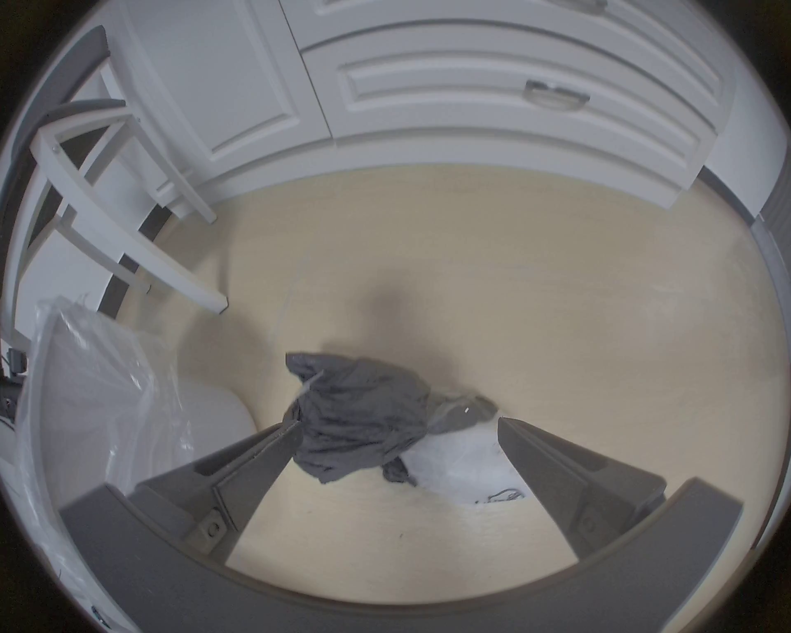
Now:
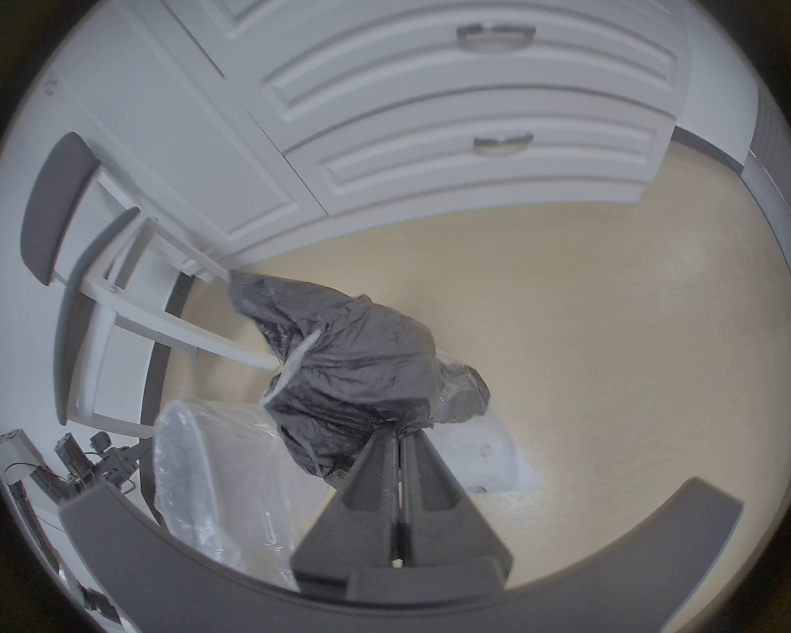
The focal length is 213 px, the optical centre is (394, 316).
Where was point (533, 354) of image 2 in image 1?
[580, 335]
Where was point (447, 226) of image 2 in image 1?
[474, 176]
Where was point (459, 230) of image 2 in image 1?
[489, 182]
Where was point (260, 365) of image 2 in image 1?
[204, 303]
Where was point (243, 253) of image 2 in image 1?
[224, 180]
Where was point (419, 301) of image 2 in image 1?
[431, 245]
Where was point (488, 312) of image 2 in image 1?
[524, 273]
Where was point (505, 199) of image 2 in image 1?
[543, 165]
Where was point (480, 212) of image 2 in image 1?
[513, 171]
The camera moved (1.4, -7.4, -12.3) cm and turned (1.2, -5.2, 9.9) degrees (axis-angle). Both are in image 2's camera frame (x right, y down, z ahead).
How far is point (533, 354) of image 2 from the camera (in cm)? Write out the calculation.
Same point in image 1: (580, 335)
Lens distortion: too large to triangulate
Depth by eye ≈ 30.5 cm
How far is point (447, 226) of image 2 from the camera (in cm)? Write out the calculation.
Same point in image 1: (474, 176)
Lens distortion: too large to triangulate
Depth by eye ≈ 45.8 cm
